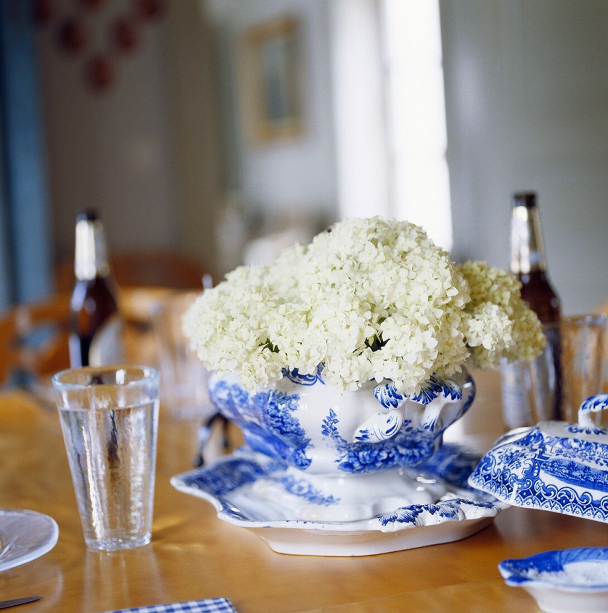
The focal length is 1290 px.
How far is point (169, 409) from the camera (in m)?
1.528
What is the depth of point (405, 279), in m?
0.927
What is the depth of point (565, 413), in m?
1.132
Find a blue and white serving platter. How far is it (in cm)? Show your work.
Position in the image: (340, 535)
Endpoints: (171, 482), (502, 509)
Span in the image = sqrt((502 - 171)**2 + (509 - 482)**2) = 332 px
Actual span ~ 25.1 cm
Distance from the camera = focal length * actual span / span in the image = 1290 * 25.1 / 332 = 97.5 cm
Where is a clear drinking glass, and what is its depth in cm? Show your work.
Position in the image: (111, 449)
Endpoints: (104, 367), (119, 547)
Span in the image = sqrt((119 - 104)**2 + (547 - 367)**2) = 181 px
Actual span ~ 14.1 cm
Distance from the camera = focal length * actual span / span in the image = 1290 * 14.1 / 181 = 100.5 cm
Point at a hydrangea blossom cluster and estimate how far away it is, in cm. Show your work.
Position in the image: (363, 312)
Endpoints: (184, 317), (532, 312)
Span in the image = sqrt((532 - 184)**2 + (317 - 312)**2) = 348 px
Actual span ~ 25.5 cm
Distance from the camera = focal length * actual span / span in the image = 1290 * 25.5 / 348 = 94.5 cm
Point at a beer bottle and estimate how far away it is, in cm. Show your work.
Position in the image: (548, 315)
Endpoints: (530, 191), (534, 423)
Span in the image = sqrt((534 - 530)**2 + (423 - 191)**2) = 232 px
Actual span ~ 21.4 cm
Distance from the camera = focal length * actual span / span in the image = 1290 * 21.4 / 232 = 119.0 cm
